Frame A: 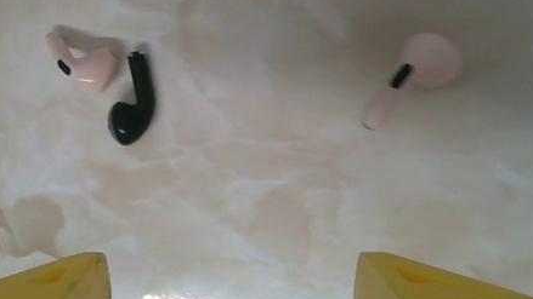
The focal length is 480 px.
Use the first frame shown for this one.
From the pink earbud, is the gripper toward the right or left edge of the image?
Right.

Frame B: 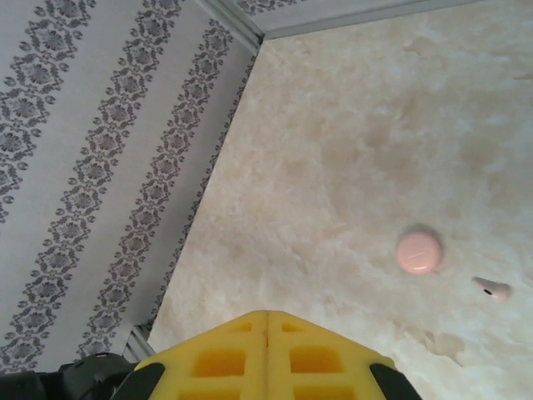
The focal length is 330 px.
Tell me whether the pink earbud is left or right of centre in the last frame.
Right.

